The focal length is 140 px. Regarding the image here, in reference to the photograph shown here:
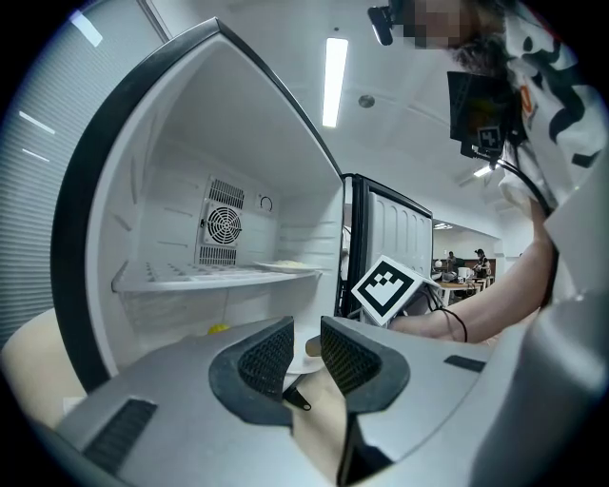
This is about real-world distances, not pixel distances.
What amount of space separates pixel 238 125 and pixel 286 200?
0.262 metres

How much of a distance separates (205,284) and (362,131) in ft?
10.911

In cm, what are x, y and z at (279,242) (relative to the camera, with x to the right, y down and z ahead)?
(-7.9, -0.7, 42.3)

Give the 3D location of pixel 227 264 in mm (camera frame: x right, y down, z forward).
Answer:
(-176, 46, 300)

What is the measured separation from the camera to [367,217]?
0.337 metres

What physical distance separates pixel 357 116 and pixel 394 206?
2760 millimetres

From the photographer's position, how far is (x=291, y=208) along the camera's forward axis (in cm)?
41.3

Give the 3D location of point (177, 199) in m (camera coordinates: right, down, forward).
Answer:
(-0.231, -0.082, 0.201)

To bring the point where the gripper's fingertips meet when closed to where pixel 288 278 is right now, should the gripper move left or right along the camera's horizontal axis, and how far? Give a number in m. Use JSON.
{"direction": "left", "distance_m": 0.036}

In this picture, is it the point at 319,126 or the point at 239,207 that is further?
the point at 319,126

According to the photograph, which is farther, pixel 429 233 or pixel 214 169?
pixel 429 233

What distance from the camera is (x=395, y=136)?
216.9 cm

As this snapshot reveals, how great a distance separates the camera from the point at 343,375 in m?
0.073

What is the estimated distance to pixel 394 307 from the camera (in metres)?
0.123

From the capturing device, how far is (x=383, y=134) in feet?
7.246

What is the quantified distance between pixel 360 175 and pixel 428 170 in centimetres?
365.7

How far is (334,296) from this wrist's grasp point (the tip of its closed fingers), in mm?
241

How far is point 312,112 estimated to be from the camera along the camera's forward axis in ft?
6.530

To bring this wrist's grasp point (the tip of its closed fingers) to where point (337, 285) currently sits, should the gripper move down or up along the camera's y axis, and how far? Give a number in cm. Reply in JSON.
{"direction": "down", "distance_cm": 4.7}

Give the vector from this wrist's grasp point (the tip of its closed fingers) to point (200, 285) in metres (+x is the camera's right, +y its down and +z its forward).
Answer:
(-0.105, -0.015, 0.003)

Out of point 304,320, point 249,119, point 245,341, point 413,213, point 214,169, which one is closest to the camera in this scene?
point 245,341

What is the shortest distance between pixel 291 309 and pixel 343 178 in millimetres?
380

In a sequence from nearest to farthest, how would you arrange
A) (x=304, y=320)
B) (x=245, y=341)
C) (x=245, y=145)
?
(x=245, y=341) → (x=245, y=145) → (x=304, y=320)

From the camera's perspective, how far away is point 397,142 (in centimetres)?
227.9

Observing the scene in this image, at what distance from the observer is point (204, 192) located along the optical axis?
245 millimetres

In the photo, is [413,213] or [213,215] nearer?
[213,215]

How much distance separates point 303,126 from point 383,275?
0.772ft
